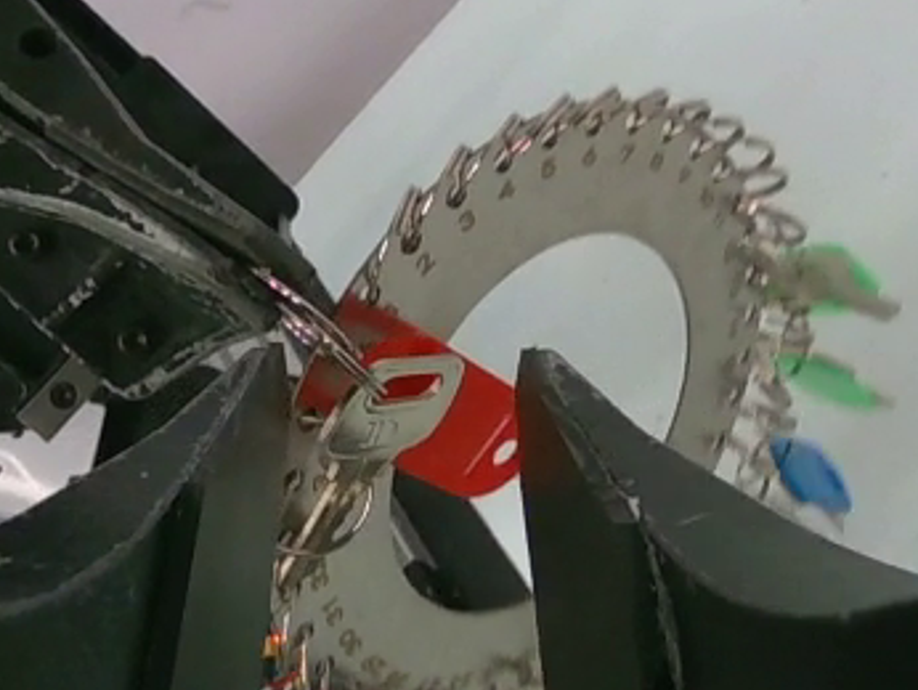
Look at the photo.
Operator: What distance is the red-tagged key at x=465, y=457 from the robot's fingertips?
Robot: 37 millimetres.
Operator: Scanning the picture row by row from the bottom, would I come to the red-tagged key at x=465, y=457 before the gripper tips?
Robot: Yes.
